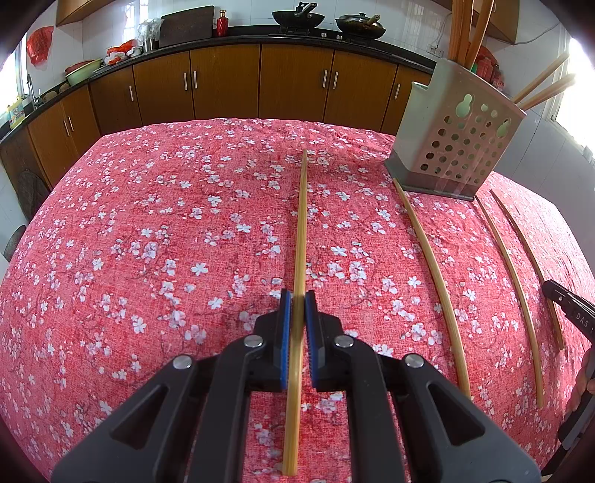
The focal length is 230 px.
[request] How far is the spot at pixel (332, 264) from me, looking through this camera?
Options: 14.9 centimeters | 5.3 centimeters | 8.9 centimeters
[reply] 14.9 centimeters
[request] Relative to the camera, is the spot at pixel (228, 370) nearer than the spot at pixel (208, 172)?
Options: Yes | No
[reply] Yes
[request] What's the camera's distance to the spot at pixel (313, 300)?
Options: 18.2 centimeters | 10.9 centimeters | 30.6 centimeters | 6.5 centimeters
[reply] 10.9 centimeters
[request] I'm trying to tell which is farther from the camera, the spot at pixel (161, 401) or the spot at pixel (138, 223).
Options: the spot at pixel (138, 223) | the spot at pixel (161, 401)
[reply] the spot at pixel (138, 223)
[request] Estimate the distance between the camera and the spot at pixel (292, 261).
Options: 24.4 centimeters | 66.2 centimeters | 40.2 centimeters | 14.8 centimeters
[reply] 14.8 centimeters
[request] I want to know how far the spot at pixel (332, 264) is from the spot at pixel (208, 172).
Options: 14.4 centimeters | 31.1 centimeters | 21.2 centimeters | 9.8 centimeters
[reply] 14.4 centimeters
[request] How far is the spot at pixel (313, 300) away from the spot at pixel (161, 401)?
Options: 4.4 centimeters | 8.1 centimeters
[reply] 8.1 centimeters
